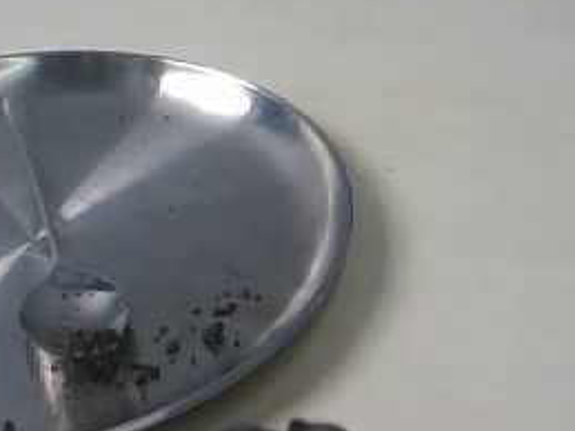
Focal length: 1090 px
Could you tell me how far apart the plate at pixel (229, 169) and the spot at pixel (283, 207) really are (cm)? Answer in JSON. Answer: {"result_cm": 3.7}
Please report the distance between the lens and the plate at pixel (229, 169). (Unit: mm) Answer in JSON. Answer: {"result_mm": 457}
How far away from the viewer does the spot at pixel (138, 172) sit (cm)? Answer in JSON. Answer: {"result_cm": 46.0}
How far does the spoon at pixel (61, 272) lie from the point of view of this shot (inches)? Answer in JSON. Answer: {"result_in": 16.0}
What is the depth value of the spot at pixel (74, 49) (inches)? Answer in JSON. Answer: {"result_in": 20.4}
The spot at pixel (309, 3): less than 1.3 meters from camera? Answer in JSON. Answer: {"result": true}
